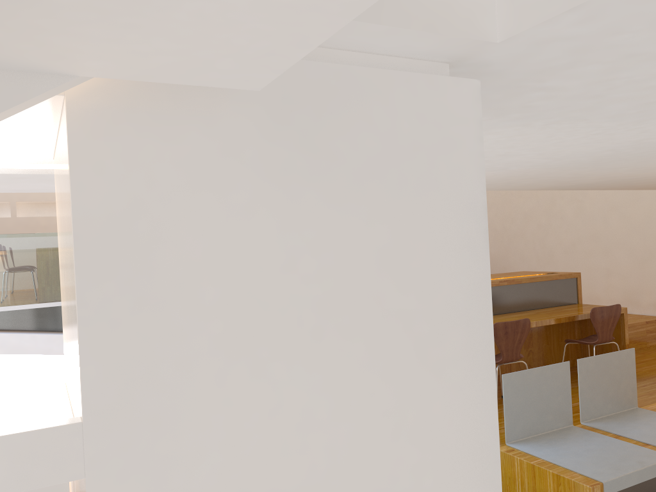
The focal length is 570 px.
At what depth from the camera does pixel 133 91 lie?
0.51m

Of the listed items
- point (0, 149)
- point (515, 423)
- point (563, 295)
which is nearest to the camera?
point (0, 149)

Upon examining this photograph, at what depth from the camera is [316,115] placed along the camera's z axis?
60 cm

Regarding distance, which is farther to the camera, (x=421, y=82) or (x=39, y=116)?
(x=421, y=82)

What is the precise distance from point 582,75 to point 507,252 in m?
8.08

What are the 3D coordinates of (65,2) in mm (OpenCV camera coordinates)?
(-147, -137, 319)

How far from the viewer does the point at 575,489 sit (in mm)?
2270

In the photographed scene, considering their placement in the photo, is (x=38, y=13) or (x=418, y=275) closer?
(x=38, y=13)

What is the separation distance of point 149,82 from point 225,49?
143mm

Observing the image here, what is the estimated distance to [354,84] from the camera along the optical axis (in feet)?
2.03

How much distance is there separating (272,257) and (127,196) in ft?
0.49

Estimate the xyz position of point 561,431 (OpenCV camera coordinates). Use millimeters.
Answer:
(1160, 921, 2823)

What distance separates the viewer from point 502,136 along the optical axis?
127 cm

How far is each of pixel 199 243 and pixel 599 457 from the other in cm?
251

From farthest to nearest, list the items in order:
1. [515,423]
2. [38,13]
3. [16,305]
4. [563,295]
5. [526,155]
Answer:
[16,305], [563,295], [515,423], [526,155], [38,13]

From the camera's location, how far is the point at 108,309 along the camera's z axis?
19.7 inches

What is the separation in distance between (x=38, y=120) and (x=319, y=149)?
0.28m

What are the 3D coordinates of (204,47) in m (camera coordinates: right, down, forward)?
(-0.09, -0.14, 0.40)

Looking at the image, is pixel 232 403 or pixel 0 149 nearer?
pixel 232 403

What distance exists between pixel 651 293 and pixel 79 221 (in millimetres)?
7273

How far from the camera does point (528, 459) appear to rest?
8.22 ft

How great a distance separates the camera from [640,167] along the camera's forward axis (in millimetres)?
2074

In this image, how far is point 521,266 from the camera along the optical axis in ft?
27.3
